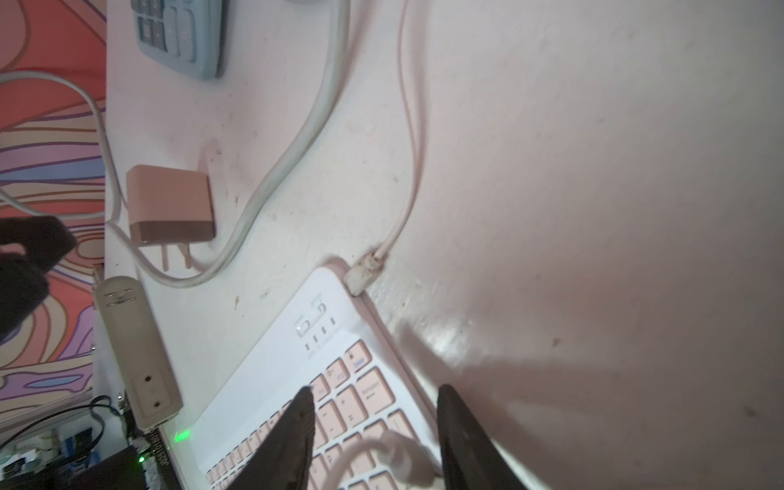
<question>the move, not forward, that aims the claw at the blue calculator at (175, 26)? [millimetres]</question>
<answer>left by 125 mm / up by 124 mm</answer>
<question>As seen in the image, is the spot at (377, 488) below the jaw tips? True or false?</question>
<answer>true</answer>
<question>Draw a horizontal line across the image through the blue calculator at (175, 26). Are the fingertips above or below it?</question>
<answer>below</answer>
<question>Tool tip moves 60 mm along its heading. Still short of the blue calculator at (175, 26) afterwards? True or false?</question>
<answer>true</answer>
